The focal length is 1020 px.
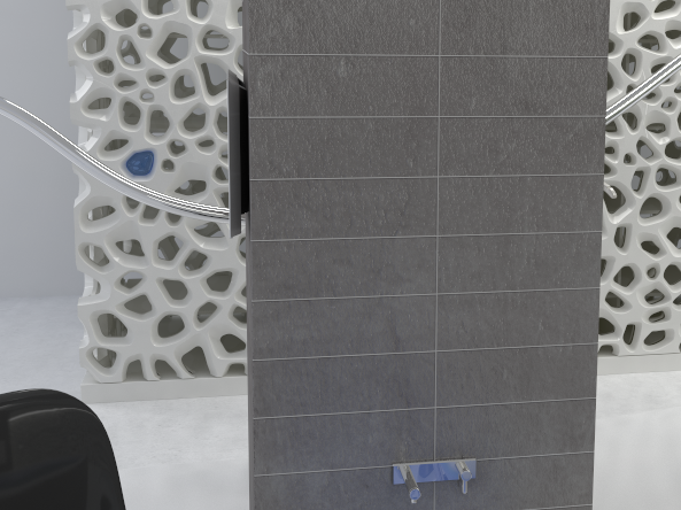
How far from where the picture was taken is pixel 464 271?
90.3 inches

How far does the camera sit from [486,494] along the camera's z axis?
7.91 ft

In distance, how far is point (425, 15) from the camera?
2.16m

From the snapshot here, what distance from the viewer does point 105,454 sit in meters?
2.56

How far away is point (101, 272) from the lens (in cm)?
520

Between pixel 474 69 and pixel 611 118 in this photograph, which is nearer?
pixel 474 69

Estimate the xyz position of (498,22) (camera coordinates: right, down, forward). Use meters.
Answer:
(0.35, -0.51, 2.18)

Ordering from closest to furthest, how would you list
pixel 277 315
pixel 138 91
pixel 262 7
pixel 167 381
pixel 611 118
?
pixel 262 7 → pixel 277 315 → pixel 611 118 → pixel 138 91 → pixel 167 381

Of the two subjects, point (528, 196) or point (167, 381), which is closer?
point (528, 196)

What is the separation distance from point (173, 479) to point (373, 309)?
204cm

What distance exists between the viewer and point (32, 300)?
7.37 metres

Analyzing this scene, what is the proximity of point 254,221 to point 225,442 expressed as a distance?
9.04 ft

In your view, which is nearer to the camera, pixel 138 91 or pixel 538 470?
pixel 538 470

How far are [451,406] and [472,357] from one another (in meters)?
0.12

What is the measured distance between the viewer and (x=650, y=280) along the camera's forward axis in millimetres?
5528

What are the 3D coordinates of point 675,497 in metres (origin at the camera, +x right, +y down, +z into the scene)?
(1.25, 0.91, 3.78)

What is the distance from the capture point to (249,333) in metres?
2.58

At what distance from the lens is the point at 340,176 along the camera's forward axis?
222 centimetres

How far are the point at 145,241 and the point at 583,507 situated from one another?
3214 mm

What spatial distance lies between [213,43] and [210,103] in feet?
7.48

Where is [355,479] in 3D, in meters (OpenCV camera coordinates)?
(0.04, 0.51, 2.37)

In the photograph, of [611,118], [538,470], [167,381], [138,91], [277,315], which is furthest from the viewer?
[167,381]

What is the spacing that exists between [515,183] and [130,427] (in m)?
3.21
